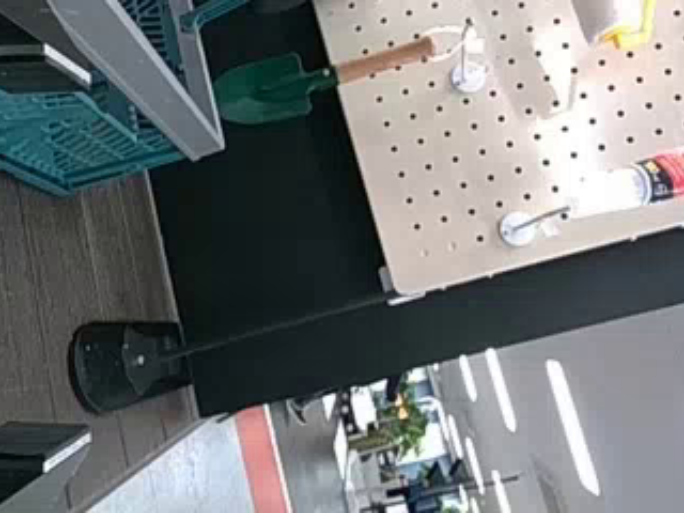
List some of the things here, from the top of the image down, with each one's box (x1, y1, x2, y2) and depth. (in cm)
1. green hand trowel: [214, 36, 434, 124], 43.0 cm
2. white pegboard hook: [500, 205, 571, 248], 47.2 cm

